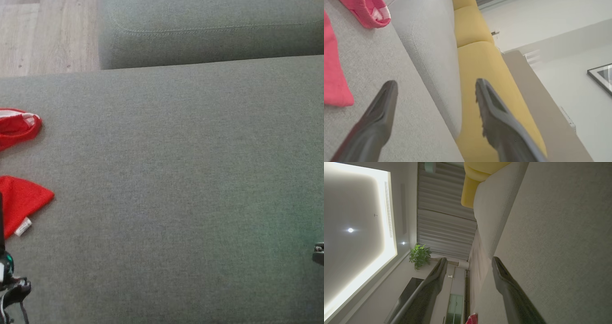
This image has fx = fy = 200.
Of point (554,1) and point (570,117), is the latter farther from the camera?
No.
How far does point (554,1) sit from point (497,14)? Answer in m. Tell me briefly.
Around 0.75 metres, point to point.
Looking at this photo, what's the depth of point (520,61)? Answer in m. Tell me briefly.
Depth: 1.95 metres.
